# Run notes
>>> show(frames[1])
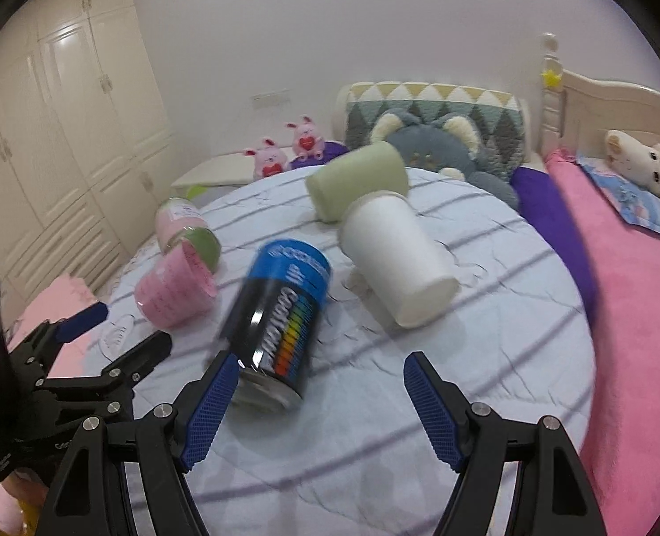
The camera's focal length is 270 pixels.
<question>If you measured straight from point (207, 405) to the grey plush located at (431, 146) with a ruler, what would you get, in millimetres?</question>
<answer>863</answer>
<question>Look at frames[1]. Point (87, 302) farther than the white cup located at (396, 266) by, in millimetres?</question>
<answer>553</answer>
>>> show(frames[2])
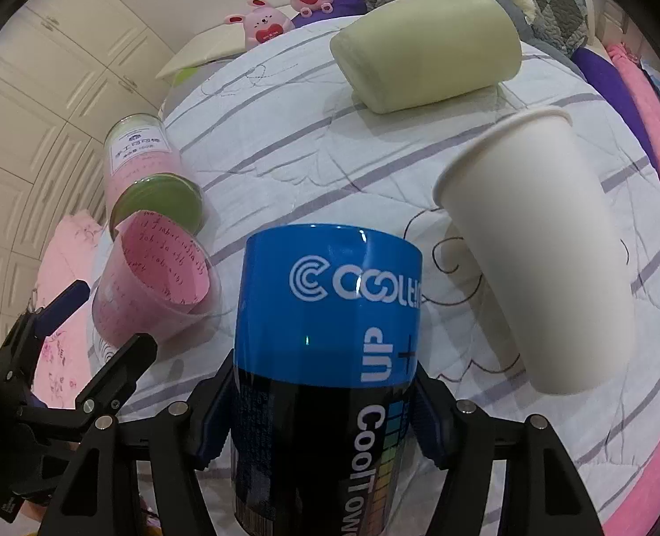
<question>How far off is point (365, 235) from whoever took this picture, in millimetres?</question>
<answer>73</answer>
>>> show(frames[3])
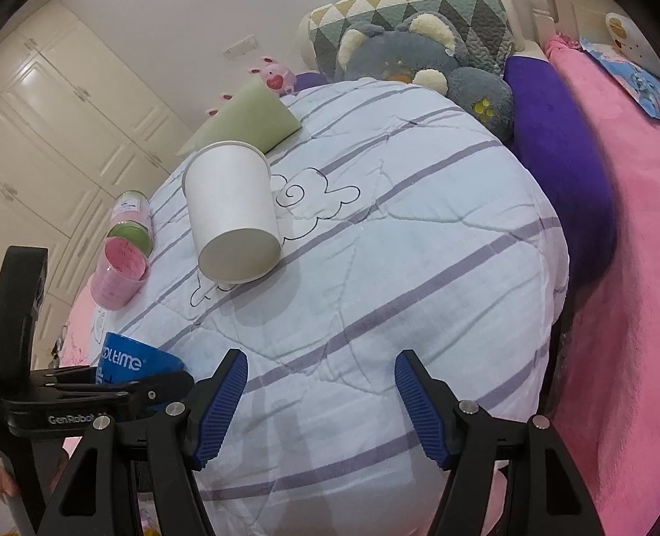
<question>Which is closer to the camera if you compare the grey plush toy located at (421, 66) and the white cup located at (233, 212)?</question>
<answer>white cup</answer>
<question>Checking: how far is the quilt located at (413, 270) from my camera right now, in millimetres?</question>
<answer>134</answer>
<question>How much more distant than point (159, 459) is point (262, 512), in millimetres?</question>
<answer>51</answer>
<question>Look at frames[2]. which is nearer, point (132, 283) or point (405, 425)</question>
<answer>point (405, 425)</answer>
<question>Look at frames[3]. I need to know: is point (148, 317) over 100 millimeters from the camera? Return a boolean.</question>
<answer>true</answer>
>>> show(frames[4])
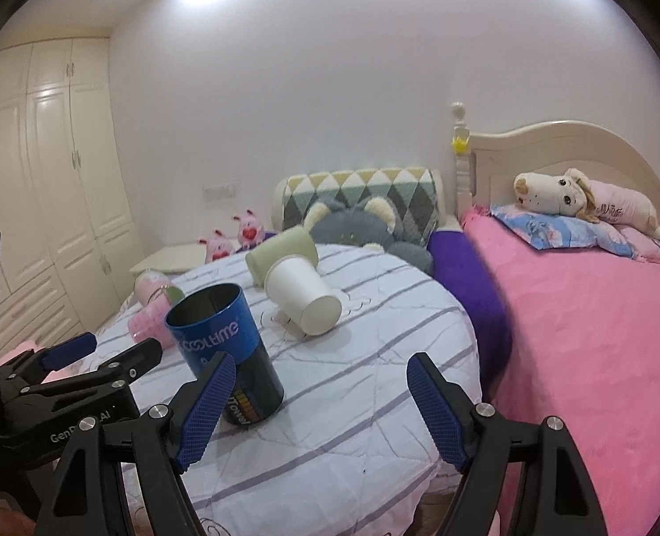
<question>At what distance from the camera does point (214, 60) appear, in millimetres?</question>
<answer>1100</answer>
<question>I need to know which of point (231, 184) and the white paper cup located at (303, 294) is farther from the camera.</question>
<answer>point (231, 184)</answer>
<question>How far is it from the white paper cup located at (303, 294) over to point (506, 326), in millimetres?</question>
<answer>495</answer>
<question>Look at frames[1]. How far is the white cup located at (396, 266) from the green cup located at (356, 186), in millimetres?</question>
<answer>139</answer>
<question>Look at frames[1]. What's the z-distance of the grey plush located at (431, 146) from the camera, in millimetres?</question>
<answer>742</answer>
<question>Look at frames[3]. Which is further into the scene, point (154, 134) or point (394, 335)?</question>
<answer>point (154, 134)</answer>
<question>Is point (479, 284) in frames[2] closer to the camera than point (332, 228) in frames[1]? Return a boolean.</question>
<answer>true</answer>
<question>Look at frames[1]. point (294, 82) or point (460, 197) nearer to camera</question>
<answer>point (460, 197)</answer>
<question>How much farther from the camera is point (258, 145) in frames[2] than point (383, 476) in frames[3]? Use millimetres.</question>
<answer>88</answer>
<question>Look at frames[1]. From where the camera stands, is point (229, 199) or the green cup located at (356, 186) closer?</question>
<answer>green cup located at (356, 186)</answer>
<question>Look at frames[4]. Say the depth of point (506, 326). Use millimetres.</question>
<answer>518</answer>
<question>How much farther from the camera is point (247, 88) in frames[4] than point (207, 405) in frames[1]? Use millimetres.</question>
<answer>1084</answer>
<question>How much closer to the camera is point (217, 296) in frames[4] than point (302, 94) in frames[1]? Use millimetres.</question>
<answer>932</answer>
